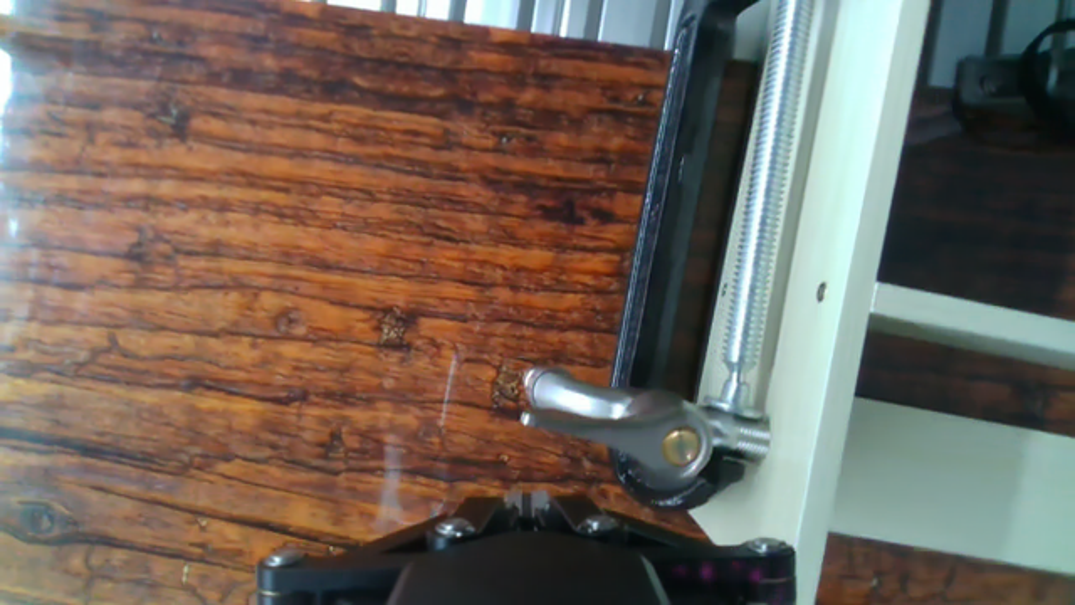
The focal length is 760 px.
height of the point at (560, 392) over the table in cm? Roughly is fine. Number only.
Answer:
13
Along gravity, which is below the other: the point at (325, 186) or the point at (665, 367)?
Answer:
point at (325, 186)
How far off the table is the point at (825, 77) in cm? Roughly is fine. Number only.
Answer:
12
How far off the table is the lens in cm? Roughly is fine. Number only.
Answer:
45
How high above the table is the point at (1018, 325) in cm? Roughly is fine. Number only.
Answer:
17
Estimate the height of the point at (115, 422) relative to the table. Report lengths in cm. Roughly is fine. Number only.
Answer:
0
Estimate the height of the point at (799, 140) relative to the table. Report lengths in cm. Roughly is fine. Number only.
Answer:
12
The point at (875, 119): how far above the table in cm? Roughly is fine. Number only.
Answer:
17
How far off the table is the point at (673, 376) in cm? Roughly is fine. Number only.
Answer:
3
